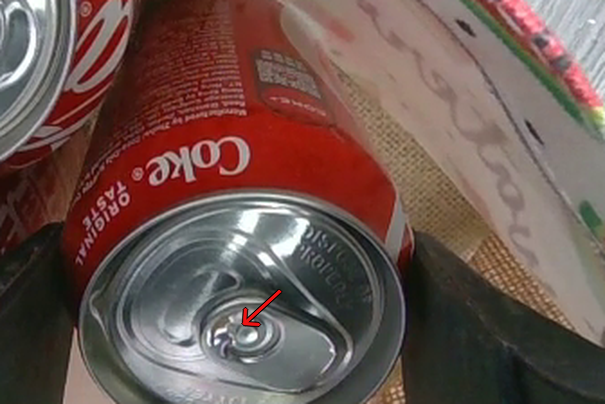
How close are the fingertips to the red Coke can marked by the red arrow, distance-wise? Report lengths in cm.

4.0cm

